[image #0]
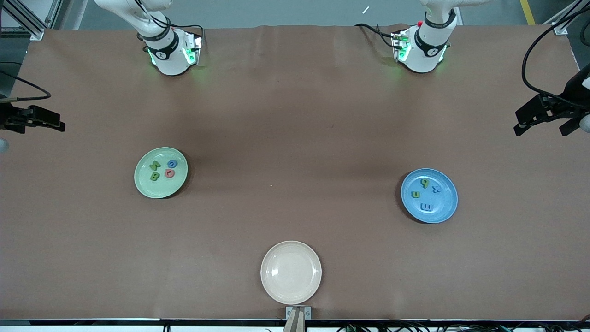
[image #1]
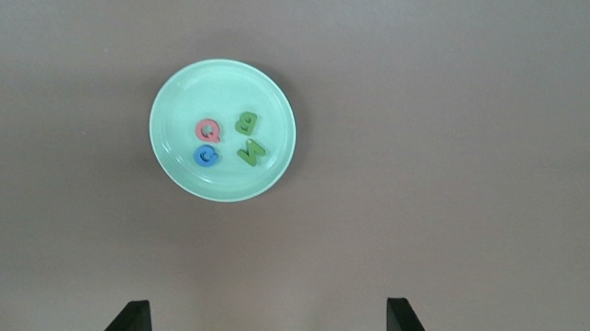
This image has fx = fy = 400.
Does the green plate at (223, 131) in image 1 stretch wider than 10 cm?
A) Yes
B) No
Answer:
A
